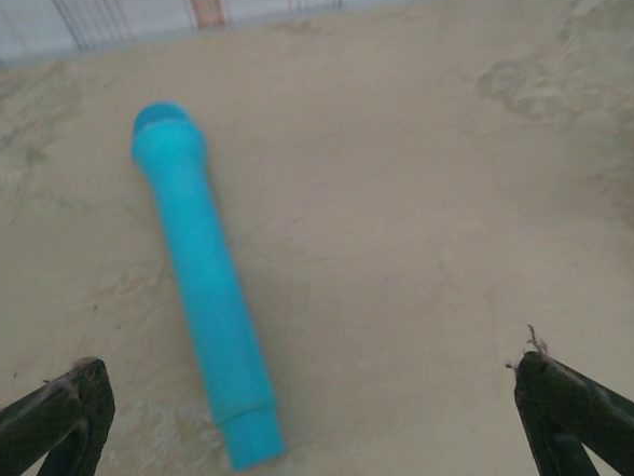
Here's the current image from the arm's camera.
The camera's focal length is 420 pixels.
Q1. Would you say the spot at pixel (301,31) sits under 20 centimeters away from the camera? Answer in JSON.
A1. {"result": false}

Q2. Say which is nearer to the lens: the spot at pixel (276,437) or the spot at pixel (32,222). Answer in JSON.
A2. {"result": "spot at pixel (276,437)"}

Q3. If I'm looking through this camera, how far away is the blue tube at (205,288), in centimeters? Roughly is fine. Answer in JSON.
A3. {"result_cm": 22}

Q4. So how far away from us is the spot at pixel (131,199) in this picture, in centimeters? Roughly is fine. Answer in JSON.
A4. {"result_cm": 30}

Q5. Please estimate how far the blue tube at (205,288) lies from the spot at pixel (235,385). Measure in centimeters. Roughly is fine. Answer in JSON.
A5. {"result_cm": 5}

